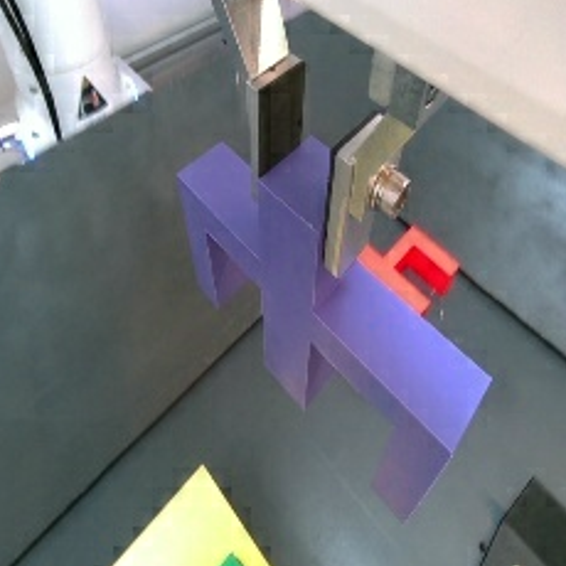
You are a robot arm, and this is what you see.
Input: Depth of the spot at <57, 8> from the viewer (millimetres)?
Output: 375mm
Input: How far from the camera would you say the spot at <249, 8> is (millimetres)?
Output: 118mm
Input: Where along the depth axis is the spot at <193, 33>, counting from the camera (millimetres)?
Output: 809mm
